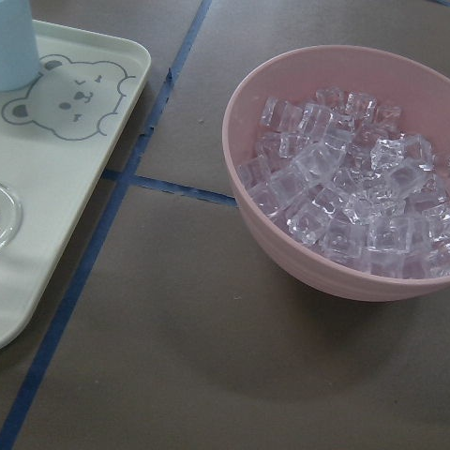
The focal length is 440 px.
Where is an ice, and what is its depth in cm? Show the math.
Pixel: (281, 116)
Edges: (264, 110), (299, 122)
Apparent size = √((299 - 264)² + (122 - 110)²) = 37 px
True size ≈ 2.8 cm
Distance = focal length × true size / apparent size = 440 × 2.8 / 37 = 33.3 cm
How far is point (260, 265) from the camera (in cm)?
32.7
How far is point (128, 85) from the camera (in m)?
0.402
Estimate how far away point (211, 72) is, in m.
0.433
